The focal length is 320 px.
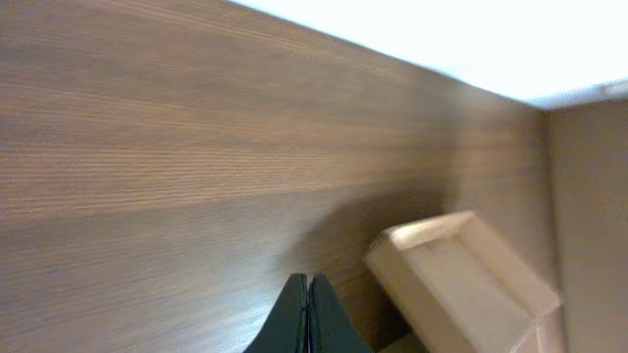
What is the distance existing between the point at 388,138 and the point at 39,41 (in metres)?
0.304

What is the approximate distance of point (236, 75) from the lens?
0.786ft

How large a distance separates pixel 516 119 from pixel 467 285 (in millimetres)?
502

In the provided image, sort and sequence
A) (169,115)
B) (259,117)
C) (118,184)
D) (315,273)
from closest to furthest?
(118,184) → (169,115) → (259,117) → (315,273)

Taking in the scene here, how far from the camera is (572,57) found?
45.6 cm

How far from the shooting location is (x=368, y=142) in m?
0.339

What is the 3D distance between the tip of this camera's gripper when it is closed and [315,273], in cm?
18.9

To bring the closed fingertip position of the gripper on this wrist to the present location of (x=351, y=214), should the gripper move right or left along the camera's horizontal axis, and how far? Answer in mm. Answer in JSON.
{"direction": "right", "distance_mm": 37}

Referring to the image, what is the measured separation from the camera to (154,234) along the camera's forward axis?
0.194 m

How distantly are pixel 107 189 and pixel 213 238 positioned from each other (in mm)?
71

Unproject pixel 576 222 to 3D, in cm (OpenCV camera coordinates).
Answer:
(70.8, 12.1, 85.4)

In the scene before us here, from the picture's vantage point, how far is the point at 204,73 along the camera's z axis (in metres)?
0.222

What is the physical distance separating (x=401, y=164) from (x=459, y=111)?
194 mm

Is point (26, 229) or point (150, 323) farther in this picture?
point (150, 323)

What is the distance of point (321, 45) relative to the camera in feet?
0.991

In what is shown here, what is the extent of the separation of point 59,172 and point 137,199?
0.040 meters

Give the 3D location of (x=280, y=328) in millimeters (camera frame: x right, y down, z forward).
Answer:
(-7, 30, 62)

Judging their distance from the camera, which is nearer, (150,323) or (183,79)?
(150,323)

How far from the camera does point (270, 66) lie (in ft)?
0.854

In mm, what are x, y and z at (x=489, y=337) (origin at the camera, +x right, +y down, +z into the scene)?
(174, 160, 314)

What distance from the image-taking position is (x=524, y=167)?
2.336 ft

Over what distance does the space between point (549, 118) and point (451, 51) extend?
2.296 ft

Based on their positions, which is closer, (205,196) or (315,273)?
(205,196)

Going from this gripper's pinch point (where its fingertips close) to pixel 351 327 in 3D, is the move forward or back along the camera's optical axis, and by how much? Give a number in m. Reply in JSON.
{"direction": "back", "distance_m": 0.033}

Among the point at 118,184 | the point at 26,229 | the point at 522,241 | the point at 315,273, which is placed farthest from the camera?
the point at 522,241

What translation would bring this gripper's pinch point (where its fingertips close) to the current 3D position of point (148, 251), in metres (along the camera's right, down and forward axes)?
(-0.099, 0.011, 0.095)

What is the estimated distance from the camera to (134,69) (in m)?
0.192
